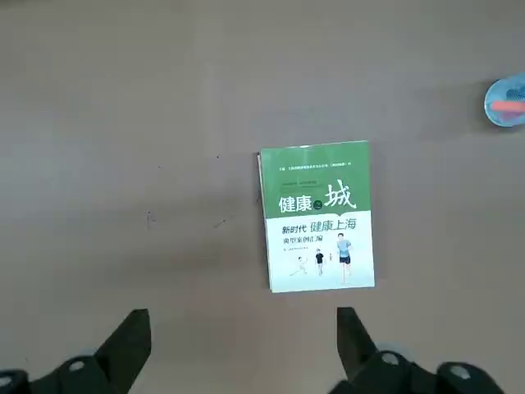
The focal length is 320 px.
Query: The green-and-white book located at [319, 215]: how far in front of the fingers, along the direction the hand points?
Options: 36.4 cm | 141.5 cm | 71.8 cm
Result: 36.4 cm
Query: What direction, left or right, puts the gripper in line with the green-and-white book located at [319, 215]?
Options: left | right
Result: right
